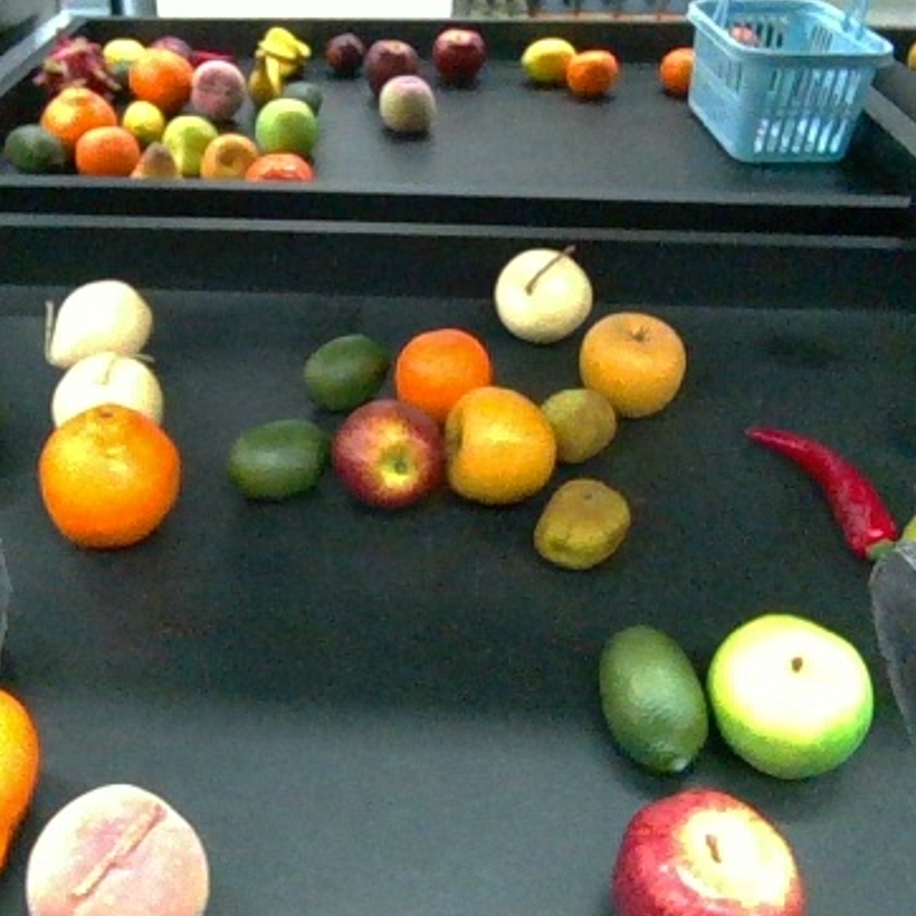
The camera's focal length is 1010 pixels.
Query: How far is the orange at (444, 373) away from the lemon at (547, 61)? Use m.
Result: 0.994
Query: Quick one: depth of the olive fruit at (578, 423)? Use m.
Result: 0.763
Query: Hey, how wide's the stemmed yellow fruit at (633, 363)? Use m.
Result: 0.086
Query: i wonder if the red apple is wider than 0.12 meters
Result: no
Query: Of the two, the red chilli and the lemon, which is closest to the camera?
Result: red chilli
